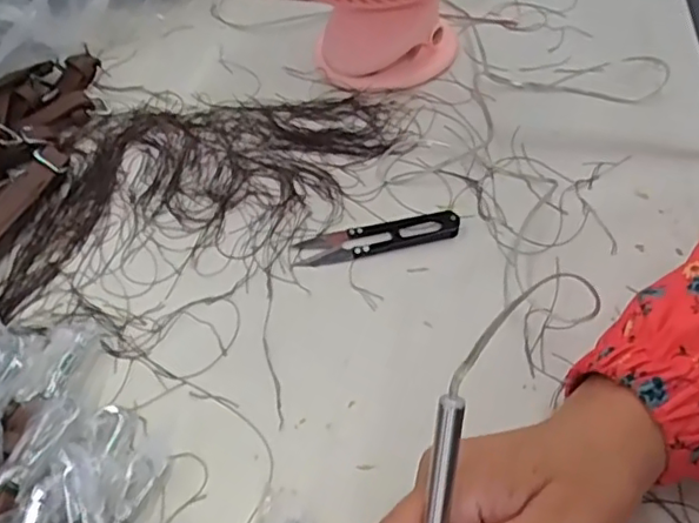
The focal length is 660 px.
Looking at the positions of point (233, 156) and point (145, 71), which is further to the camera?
point (145, 71)

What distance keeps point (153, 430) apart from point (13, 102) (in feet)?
0.84

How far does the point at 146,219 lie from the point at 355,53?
19.8 cm

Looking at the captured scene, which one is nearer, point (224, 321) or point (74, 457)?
point (74, 457)

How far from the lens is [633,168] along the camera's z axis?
0.44 m

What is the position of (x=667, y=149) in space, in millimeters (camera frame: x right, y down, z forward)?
(219, -77, 450)

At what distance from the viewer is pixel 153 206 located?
422mm

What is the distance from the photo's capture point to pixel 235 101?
0.47 meters

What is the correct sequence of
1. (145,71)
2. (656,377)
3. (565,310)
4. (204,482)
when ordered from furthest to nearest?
(145,71)
(565,310)
(204,482)
(656,377)

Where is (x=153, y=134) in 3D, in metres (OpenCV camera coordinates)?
(-0.132, -0.086, 0.449)

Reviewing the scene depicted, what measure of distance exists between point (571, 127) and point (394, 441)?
254 millimetres

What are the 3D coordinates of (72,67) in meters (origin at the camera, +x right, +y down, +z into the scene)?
(-0.196, -0.138, 0.471)

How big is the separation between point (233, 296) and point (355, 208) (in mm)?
98

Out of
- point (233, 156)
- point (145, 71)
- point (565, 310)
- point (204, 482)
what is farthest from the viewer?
point (145, 71)

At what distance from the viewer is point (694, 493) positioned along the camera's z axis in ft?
1.02

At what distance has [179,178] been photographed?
1.427ft

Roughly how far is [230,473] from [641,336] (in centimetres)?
20.3

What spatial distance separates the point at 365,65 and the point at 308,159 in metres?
0.10

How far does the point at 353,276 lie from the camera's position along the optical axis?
1.276 feet

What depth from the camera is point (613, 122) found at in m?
0.46

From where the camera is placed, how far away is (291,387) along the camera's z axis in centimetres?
35.2

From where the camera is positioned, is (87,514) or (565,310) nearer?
(87,514)

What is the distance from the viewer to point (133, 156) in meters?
0.44
